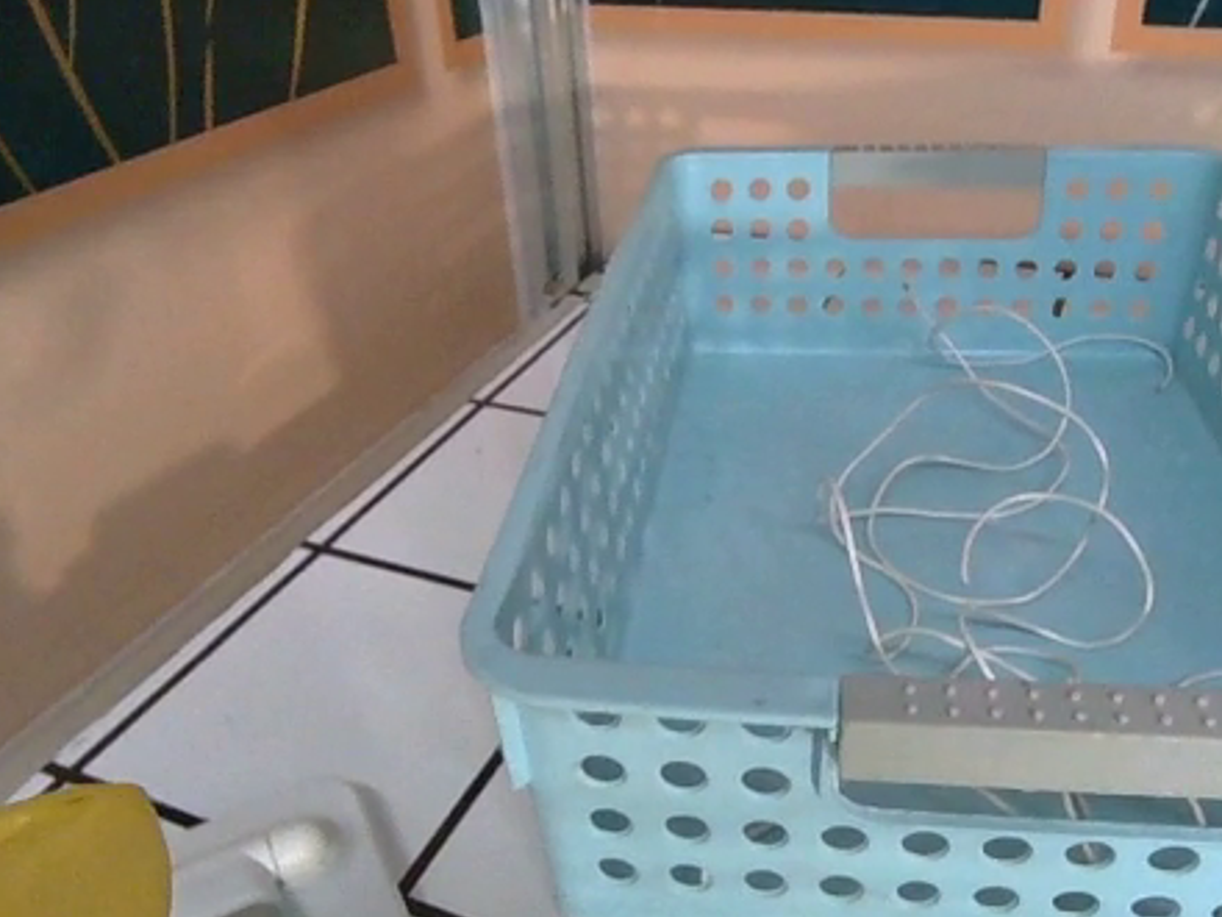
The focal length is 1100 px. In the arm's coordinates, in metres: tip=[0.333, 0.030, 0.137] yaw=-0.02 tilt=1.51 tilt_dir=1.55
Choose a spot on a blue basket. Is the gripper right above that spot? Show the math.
Blue basket: pixel (640, 496)
Going straight down, the gripper lands: below the image
Offset right in the image ~ -0.019 m
Offset up in the image ~ 0.219 m
Image right, in the arm's axes = (cos(yaw), sin(yaw)) = (cos(-0.02), sin(-0.02)) = (1.000, -0.020)
Image up, in the arm's axes = (-sin(yaw), cos(yaw)) = (0.020, 1.000)
Move = offset right * image right + offset up * image up = -0.019 * (1.000, -0.020) + 0.219 * (0.020, 1.000) = (-0.015, 0.219) m
Target = tip + move = (0.333, 0.030) + (-0.015, 0.219) = (0.318, 0.249) m
Length of the move = sqrt((-0.015)**2 + 0.219**2) = 0.220 m
Lined up (within 0.02 m)? 0.220 >= 0.02, so no
